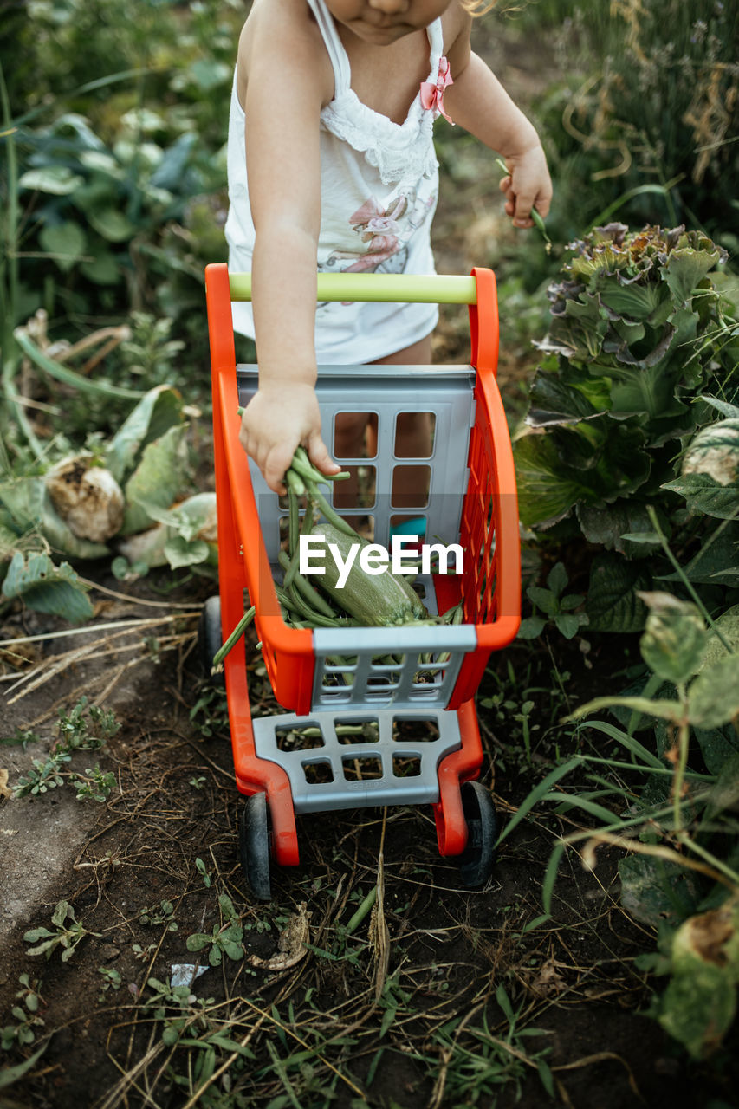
Prompt: Depth estimate for the surface at (1, 404), please. A rough figure will do. Spell it out.
Response: one hundred sixty-four centimetres

Prompt: Which of the surface at (372, 66) and the green bean @ (533, 212) is the camera farther from?
Response: the green bean @ (533, 212)

Prompt: Please report the distance between the lens and the gray plastic basket @ (441, 515). A rough figure will do. Spell it out.
Response: one hundred nineteen centimetres

Prompt: At what distance from the camera does the pink fabric bow @ (437, 90) appear? A rough figure will do. Spell it out.
Response: one hundred thirteen centimetres

Prompt: What's the as-the-crow-flies distance from the zucchini @ (363, 586) to the gray plastic basket @ (441, 515)? A rough figure will do. Spell it out.
Response: sixteen centimetres

Prompt: What's the camera depth reading for the zucchini @ (363, 586)? A rough figure will do. Spell it out.
Response: one hundred seven centimetres

